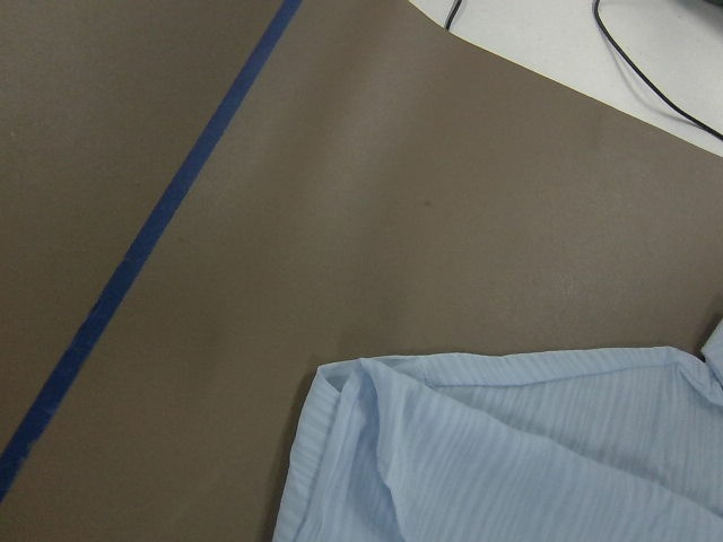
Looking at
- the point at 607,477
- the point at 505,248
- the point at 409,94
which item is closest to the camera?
the point at 607,477

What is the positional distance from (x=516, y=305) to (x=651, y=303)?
79 mm

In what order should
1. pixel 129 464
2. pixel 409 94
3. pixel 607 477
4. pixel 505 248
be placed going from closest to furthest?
pixel 129 464
pixel 607 477
pixel 505 248
pixel 409 94

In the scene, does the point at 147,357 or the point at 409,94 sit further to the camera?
the point at 409,94

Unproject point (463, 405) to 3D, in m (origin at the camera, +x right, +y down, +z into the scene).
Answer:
(0.048, 0.062, 0.248)

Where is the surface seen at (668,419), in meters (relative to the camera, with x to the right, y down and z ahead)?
(0.156, 0.074, 0.267)

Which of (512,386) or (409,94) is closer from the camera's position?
(512,386)

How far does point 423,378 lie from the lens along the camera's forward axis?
0.833 ft

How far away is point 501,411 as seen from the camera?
0.840 ft

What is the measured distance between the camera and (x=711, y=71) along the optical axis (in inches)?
19.56

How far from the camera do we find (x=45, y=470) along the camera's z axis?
0.707 feet

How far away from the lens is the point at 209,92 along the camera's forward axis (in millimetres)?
285

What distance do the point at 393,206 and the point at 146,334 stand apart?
138 millimetres

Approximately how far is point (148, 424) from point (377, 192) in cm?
15.8

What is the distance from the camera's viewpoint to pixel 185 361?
0.24 m

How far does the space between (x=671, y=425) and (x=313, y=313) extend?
0.624ft

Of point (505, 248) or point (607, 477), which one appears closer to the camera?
point (607, 477)

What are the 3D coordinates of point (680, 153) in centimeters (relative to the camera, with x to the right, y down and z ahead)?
(19.7, -7.5, 32.5)

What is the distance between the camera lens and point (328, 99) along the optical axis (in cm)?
29.6

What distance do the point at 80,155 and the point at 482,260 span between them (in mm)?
212

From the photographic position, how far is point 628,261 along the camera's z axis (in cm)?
29.4

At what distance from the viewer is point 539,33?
0.48 meters

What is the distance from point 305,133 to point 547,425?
0.641 ft
